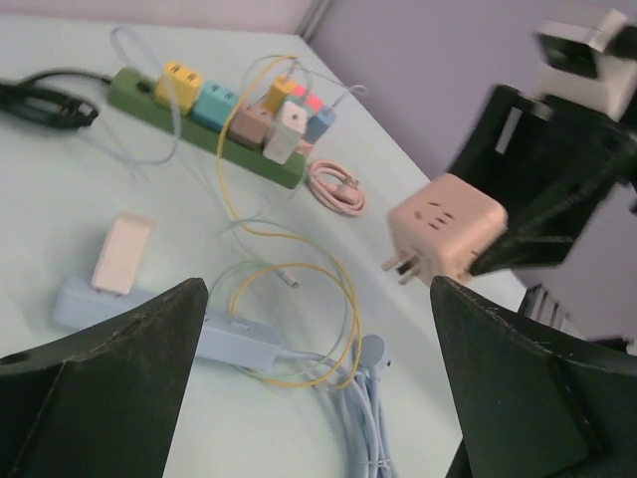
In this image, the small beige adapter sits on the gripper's left.
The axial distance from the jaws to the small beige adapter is 100 millimetres.
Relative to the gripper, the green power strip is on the left.
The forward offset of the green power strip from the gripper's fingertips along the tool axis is 317 millimetres.
